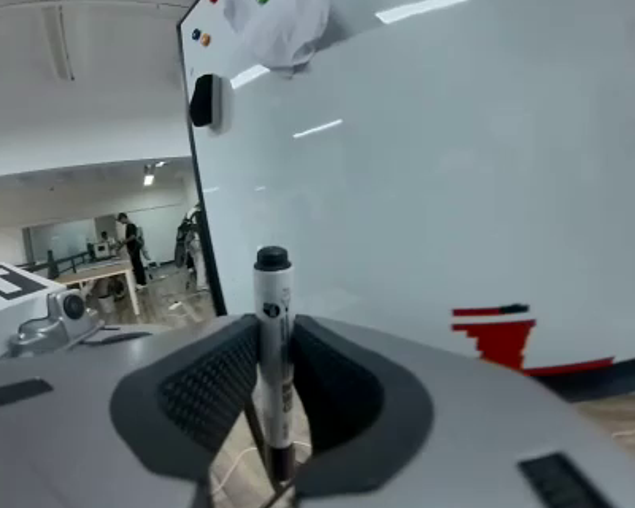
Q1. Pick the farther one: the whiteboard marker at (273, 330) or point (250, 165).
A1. Looking at the whiteboard marker at (273, 330) and point (250, 165), the one further back is point (250, 165).

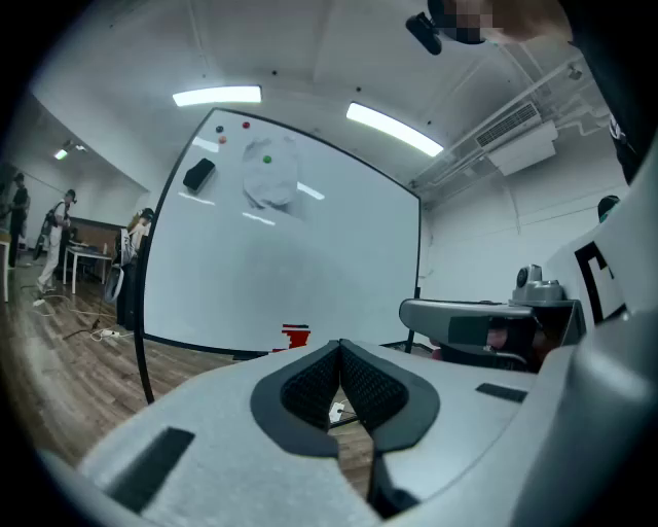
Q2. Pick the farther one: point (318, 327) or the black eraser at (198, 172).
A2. Looking at point (318, 327) and the black eraser at (198, 172), the one further back is point (318, 327).

